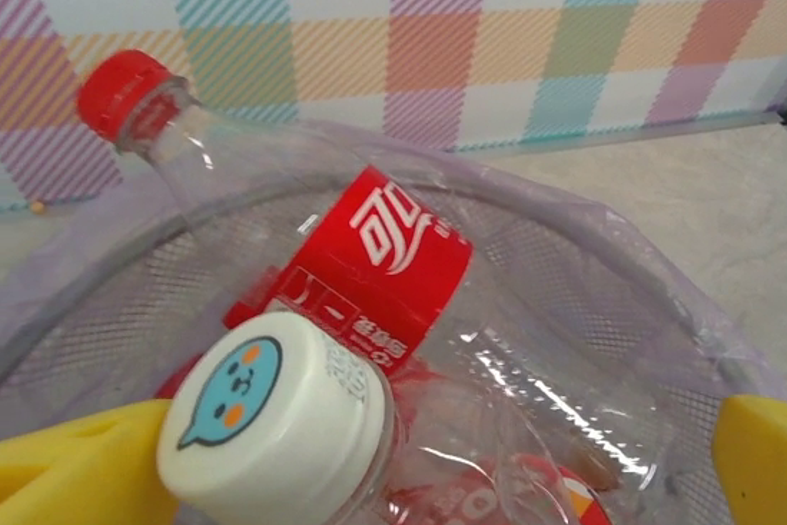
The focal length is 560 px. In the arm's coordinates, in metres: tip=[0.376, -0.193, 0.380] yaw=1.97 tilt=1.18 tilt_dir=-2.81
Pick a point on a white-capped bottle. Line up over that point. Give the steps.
White-capped bottle: at (275, 422)
Where the gripper would land: below the picture
Gap right in the picture ≈ -0.026 m
Gap up in the picture ≈ -0.007 m (measured in the arm's xy plane; from this camera angle, the point appears above the landing spot)
Picture right, in the arm's axes = (cos(yaw), sin(yaw)) = (cos(1.97), sin(1.97)) = (-0.389, 0.921)
Picture up, in the arm's axes = (-sin(yaw), cos(yaw)) = (-0.921, -0.389)
Move = gap right × picture right + gap up × picture up = -0.026 × (-0.389, 0.921) + (-0.007) × (-0.921, -0.389) = (0.017, -0.021) m
Target = tip + move = (0.376, -0.193) + (0.017, -0.021) = (0.393, -0.214) m
Length of the move = √(0.017² + (-0.021)²) = 0.027 m
Lined up before moving (within 0.02 m)? 0.027 ≥ 0.02, so no
